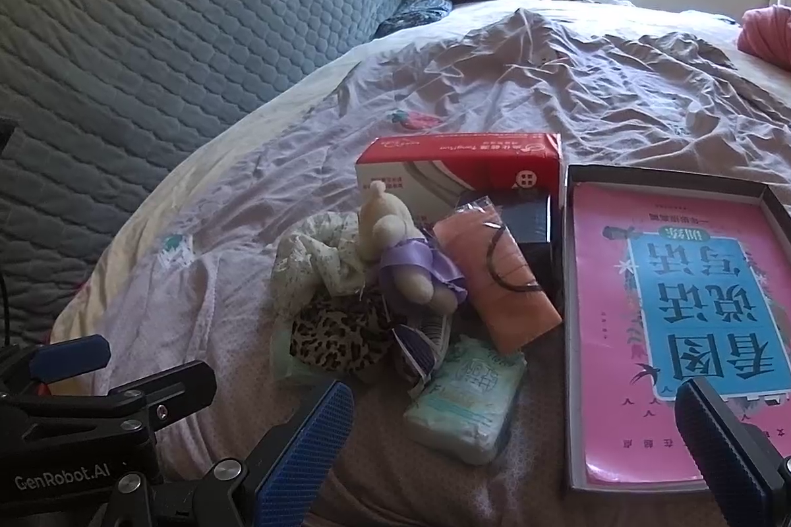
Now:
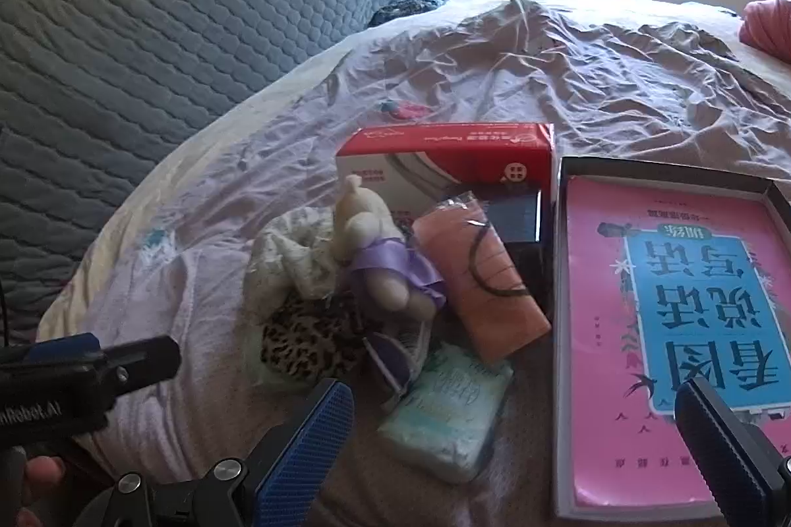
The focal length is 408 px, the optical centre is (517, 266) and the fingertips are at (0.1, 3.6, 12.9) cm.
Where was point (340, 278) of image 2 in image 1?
[369, 275]
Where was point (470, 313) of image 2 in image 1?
[488, 307]
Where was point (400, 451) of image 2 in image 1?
[425, 435]
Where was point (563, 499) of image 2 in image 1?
[576, 477]
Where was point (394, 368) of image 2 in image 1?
[419, 358]
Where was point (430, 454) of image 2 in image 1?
[453, 436]
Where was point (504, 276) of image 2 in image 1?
[519, 273]
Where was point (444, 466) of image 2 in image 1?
[467, 447]
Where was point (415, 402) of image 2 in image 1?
[438, 389]
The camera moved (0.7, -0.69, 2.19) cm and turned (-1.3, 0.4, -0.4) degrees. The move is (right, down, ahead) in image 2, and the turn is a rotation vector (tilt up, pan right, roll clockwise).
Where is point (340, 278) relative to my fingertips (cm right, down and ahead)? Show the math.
Same point in image 1: (369, 275)
Lens distortion: too large to triangulate
Depth: about 21.7 cm
Right of the camera: about -10.1 cm
Down from the camera: about 0.7 cm
Offset = (right, down, depth) - fingertips = (-10.1, 0.7, 21.7) - (0.1, 3.6, 12.9) = (-10.2, -2.9, 8.8) cm
Between the fingers? no
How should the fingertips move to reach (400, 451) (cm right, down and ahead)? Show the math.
Same point in image 1: (425, 435)
Lens distortion: too large to triangulate
Depth: about 19.2 cm
Right of the camera: about -6.2 cm
Down from the camera: about 9.7 cm
Offset = (right, down, depth) - fingertips = (-6.2, 9.7, 19.2) - (0.1, 3.6, 12.9) = (-6.3, 6.1, 6.3) cm
Between the fingers? no
